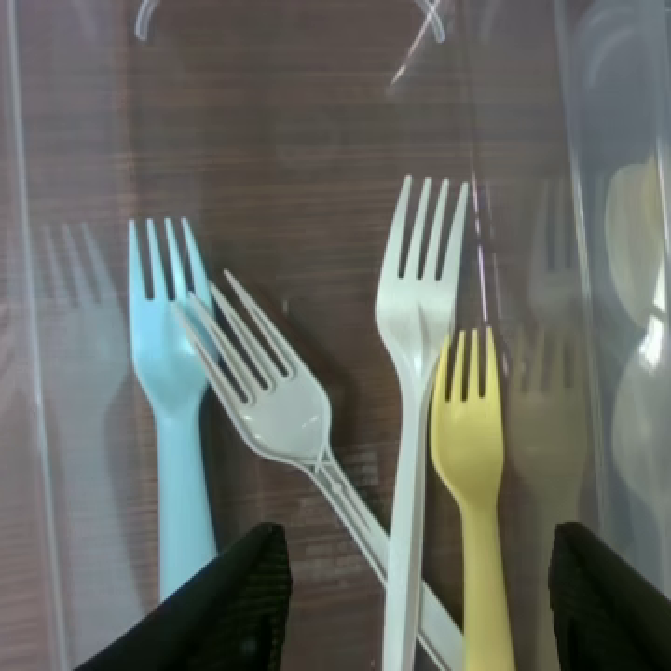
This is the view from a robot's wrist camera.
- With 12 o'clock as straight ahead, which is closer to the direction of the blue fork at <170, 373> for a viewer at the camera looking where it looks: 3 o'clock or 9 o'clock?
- 9 o'clock
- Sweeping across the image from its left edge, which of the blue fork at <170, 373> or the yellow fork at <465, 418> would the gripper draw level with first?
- the blue fork
